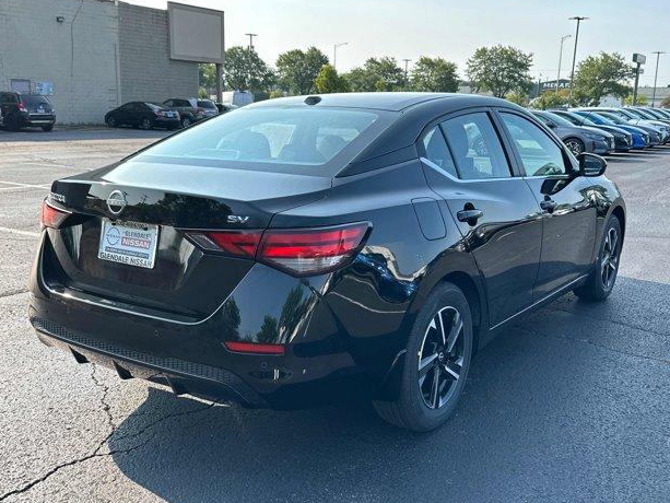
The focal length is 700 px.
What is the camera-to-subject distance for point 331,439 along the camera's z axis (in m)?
3.53

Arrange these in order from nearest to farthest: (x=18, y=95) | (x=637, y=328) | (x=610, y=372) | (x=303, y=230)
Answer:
(x=303, y=230) → (x=610, y=372) → (x=637, y=328) → (x=18, y=95)

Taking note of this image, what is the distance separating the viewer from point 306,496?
301cm

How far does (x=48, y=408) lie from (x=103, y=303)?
0.99m

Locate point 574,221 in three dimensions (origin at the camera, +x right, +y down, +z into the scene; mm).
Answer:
(1688, -212, 4987)

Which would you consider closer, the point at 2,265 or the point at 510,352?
the point at 510,352

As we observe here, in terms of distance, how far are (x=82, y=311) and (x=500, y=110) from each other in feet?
9.27

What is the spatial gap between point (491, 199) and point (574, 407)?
125cm

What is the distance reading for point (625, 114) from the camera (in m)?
31.6

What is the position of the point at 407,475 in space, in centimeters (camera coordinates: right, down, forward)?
(33, 102, 321)

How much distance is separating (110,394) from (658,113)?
37596mm

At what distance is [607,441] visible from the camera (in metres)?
3.57

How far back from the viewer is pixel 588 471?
327 cm

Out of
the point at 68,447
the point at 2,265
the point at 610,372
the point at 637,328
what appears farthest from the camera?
the point at 2,265

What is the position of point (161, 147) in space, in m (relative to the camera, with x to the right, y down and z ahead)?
(-0.99, -0.59, 4.00)

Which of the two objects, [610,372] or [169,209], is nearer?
[169,209]

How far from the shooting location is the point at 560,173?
16.4ft

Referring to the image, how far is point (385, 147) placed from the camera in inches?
137

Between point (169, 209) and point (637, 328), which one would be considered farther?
point (637, 328)

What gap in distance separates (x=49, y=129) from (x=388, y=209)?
3119 cm

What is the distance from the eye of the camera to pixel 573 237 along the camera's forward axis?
500 cm

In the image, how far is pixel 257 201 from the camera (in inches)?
114

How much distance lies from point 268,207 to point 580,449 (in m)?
1.97
